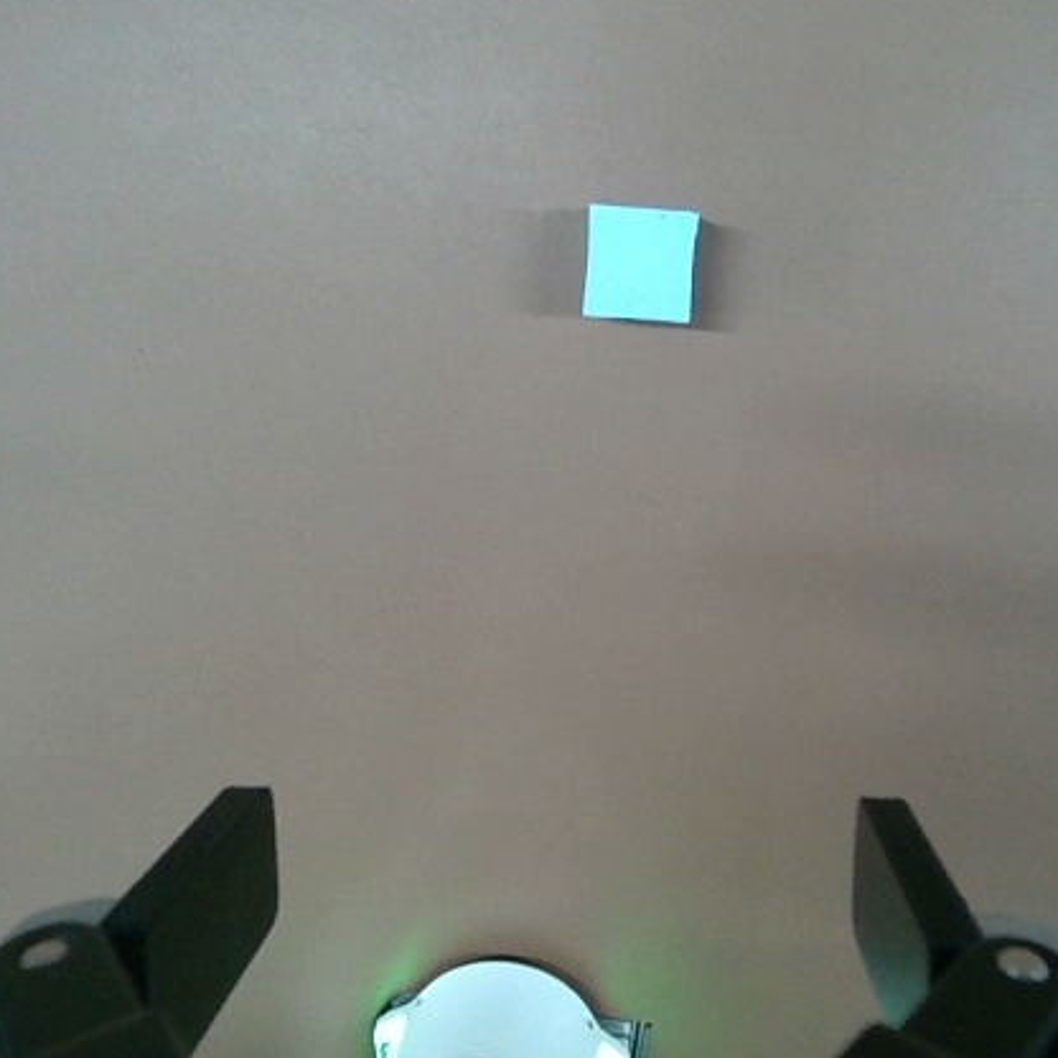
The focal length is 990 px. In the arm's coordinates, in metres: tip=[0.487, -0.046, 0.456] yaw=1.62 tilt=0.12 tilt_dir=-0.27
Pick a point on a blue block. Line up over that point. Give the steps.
Blue block: at (639, 265)
Going straight down, the gripper lands at: (639, 434)
Offset right in the picture ≈ 0.004 m
Offset up in the picture ≈ 0.102 m
Picture right, in the arm's axes = (cos(yaw), sin(yaw)) = (cos(1.62), sin(1.62)) = (-0.049, 0.999)
Picture up, in the arm's axes = (-sin(yaw), cos(yaw)) = (-0.999, -0.049)
Move = offset right × picture right + offset up × picture up = 0.004 × (-0.049, 0.999) + 0.102 × (-0.999, -0.049) = (-0.102, -0.001) m
New position = tip + move = (0.487, -0.046) + (-0.102, -0.001) = (0.385, -0.047) m
Distance to move = √((-0.102)² + (-0.001)²) = 0.102 m
Lined up before moving (within 0.02 m)? 0.102 ≥ 0.02, so no
